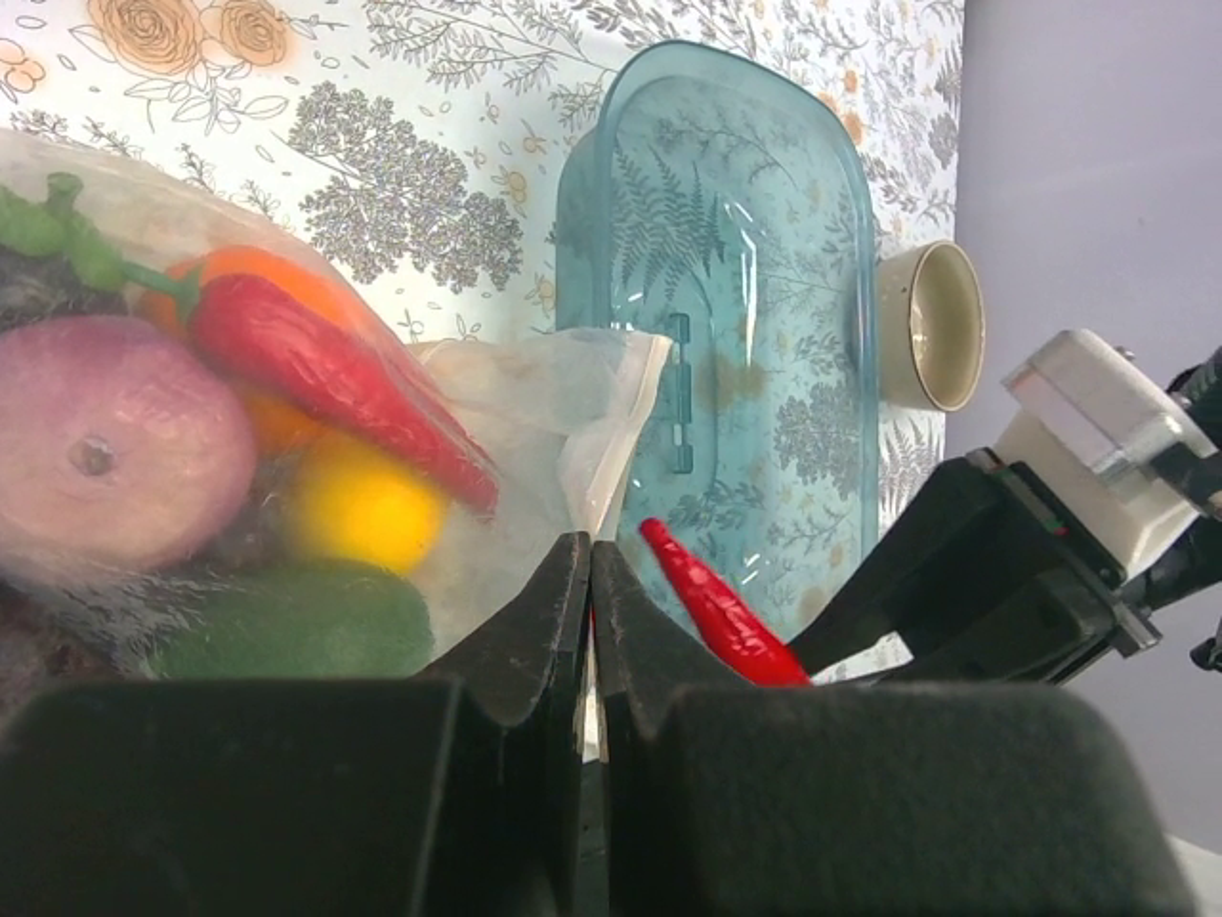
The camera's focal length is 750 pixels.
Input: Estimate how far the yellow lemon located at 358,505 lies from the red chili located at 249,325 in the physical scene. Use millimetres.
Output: Looks like 69 millimetres.
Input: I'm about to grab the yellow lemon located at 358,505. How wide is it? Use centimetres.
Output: About 3.9 centimetres, judging by the image.
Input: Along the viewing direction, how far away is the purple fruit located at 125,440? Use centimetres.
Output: Depth: 20.6 centimetres.
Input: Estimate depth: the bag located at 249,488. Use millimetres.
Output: It's about 234 millimetres away.
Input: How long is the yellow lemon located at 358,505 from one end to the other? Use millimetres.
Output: 55 millimetres, roughly.
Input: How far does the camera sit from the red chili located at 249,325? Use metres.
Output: I'd say 0.233 metres.
